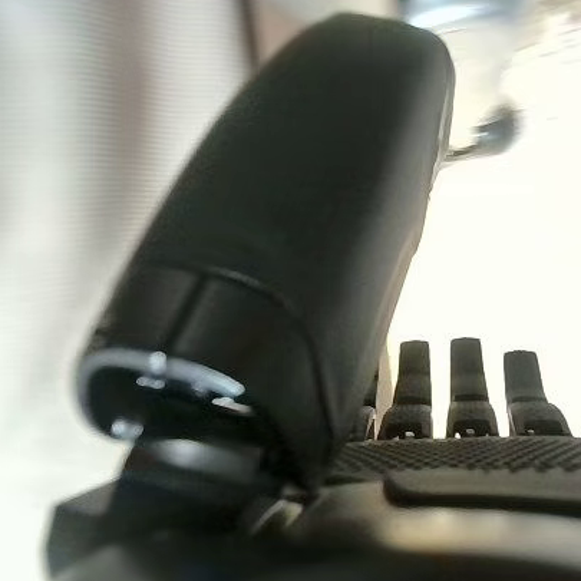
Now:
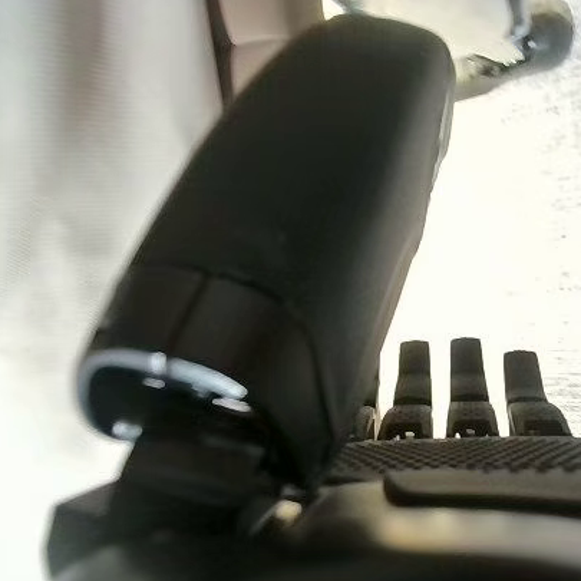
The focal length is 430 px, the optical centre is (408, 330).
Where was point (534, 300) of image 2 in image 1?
[564, 369]
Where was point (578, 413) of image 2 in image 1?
out of view
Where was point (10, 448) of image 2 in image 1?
[18, 577]
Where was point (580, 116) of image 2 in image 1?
out of view
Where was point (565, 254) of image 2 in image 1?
out of view
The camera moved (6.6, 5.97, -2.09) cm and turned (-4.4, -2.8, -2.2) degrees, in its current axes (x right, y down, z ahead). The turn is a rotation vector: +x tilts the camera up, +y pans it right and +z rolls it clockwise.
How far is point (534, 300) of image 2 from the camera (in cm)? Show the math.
Same point in image 1: (564, 369)
Lens distortion: small
With the camera's turn undone = (564, 369) rotated by (4.4, 2.8, 2.2) degrees = (586, 343)
Parallax in x = 586 - 534 = 52 px
Pixels from centre = 586 - 408 = 178 px
Depth = (focal length * move right - pixels from centre * move ahead) / parallax = (430 * 6.6 - 178 * (-2.09)) / 52 = (2838 - (-372.02)) / 52 = 3210.02 / 52 = 61.7 cm
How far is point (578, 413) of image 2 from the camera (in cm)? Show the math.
Same point in image 1: out of view, so can't triangulate
Depth: about 65.6 cm
